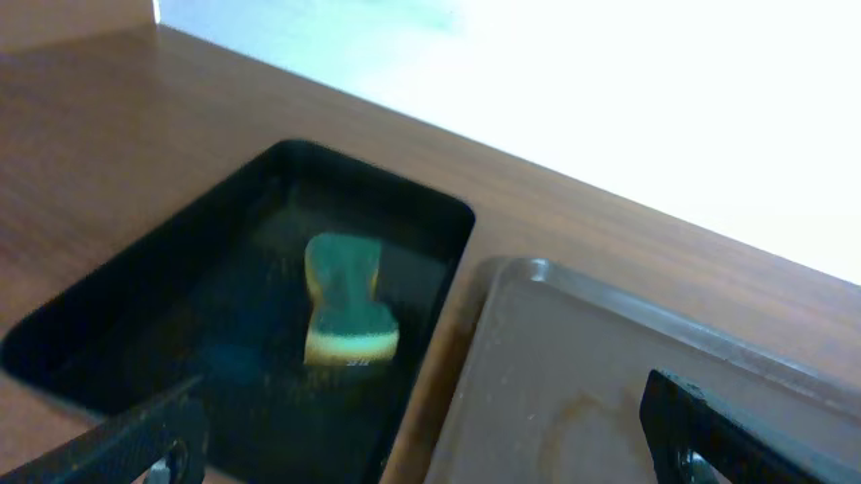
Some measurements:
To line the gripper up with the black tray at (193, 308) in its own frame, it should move 0.155 metres left and 0.090 metres down.
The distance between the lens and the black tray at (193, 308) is 0.281 metres.
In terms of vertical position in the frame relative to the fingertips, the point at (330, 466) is further down.
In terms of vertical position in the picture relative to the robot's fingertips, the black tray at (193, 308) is further up.
